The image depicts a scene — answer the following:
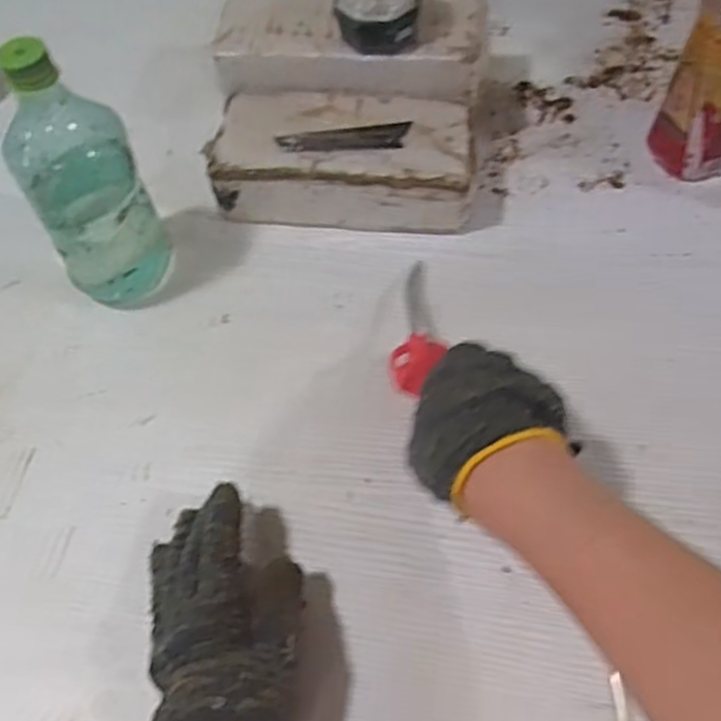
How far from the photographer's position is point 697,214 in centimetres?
62.5

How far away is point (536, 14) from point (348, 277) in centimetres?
38.0

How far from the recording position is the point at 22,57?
45.4 centimetres

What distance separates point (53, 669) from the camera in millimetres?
465

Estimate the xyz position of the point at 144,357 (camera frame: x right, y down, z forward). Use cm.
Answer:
(-16.3, -0.2, 57.9)

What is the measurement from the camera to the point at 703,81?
0.577m

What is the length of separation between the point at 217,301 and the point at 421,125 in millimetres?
215

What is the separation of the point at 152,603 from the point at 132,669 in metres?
0.039

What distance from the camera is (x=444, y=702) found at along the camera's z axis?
0.444 meters

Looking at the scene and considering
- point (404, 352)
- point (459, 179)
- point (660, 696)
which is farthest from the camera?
point (459, 179)

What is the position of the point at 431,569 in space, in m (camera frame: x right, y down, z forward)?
(0.044, 0.130, 0.481)

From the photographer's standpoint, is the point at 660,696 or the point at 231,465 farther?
the point at 231,465

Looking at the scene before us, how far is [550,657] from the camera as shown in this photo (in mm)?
450

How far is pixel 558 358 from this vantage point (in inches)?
22.10

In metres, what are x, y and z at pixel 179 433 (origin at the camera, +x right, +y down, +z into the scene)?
(-0.128, 0.051, 0.544)

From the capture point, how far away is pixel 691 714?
28.2cm

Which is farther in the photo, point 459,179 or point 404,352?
point 459,179

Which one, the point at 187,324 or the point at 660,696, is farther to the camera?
the point at 187,324

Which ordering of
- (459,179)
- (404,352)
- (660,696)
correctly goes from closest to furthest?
(660,696) < (404,352) < (459,179)

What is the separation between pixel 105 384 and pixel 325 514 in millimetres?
195

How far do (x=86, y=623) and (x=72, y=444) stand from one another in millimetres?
127

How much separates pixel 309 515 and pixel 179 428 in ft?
0.382

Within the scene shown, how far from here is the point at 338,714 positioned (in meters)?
0.444
